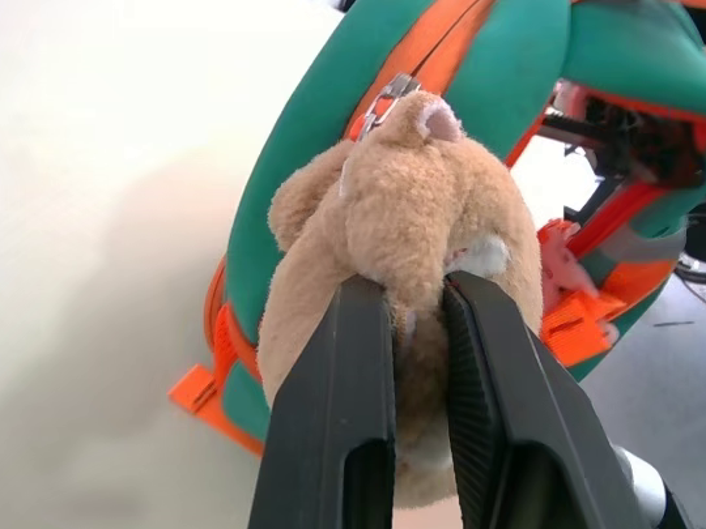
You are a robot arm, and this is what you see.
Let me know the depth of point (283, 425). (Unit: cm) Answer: 6.2 cm
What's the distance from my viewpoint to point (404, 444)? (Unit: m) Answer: 0.085 m
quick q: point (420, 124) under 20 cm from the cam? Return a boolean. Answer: true
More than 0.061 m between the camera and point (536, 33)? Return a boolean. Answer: true
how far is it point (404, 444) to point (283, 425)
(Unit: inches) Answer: 1.2 in
